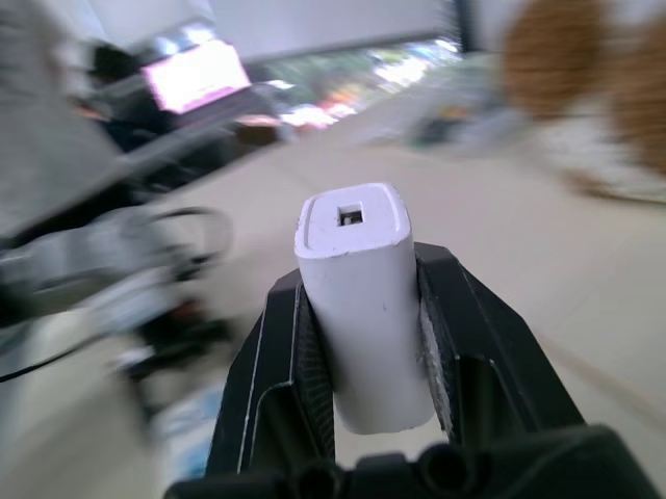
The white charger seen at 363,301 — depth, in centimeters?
I'd estimate 7.5 centimeters.
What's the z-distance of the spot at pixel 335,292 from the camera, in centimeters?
Approximately 7.5 centimeters.
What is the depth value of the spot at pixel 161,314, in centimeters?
29.2 centimeters, roughly.
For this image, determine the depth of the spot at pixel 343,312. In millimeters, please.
That's 76 millimeters.
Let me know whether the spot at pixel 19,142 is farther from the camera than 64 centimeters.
yep
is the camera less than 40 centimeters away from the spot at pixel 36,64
nope
